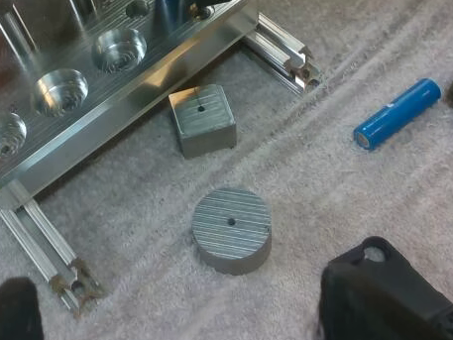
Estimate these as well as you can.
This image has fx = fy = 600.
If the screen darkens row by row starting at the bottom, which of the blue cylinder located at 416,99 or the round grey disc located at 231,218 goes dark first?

The round grey disc.

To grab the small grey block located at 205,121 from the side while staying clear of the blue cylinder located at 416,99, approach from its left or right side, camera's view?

Left.

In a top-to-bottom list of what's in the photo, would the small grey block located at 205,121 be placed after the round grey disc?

No.

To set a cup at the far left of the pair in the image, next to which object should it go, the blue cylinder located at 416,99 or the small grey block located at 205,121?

The small grey block.

